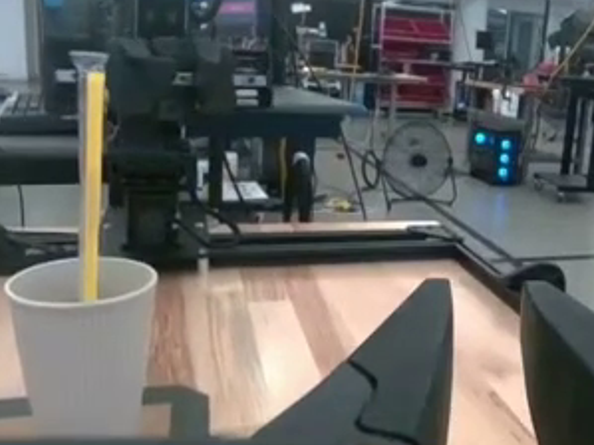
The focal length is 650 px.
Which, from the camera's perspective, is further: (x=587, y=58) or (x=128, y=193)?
(x=587, y=58)

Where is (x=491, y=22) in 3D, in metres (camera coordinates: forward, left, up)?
(5.752, -1.833, 1.887)

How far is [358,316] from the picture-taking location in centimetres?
65.0

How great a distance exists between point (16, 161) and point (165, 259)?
47.0 centimetres

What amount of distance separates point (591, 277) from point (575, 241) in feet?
2.277

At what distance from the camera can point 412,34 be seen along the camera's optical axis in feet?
18.262

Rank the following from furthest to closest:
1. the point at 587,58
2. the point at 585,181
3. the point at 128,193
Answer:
the point at 585,181, the point at 587,58, the point at 128,193

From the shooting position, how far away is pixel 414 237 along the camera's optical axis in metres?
0.867

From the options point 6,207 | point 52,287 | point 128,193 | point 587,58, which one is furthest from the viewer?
point 587,58

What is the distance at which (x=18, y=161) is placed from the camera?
3.630ft

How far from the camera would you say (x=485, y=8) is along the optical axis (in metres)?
5.746

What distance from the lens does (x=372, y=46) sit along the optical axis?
216.65 inches

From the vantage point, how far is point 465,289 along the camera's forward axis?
0.723m

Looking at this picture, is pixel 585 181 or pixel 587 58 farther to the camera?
pixel 585 181

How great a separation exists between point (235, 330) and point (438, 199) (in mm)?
4427

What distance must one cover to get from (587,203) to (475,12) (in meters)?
2.130

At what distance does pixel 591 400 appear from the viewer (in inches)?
2.67

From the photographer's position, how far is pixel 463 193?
512.6cm

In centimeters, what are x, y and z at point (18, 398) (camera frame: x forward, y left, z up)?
(50.9, 19.3, -12.5)

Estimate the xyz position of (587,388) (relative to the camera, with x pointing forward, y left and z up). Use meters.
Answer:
(0.069, -0.033, -0.019)

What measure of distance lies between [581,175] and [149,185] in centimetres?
537.1

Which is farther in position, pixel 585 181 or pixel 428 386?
pixel 585 181

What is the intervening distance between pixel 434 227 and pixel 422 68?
5021 millimetres
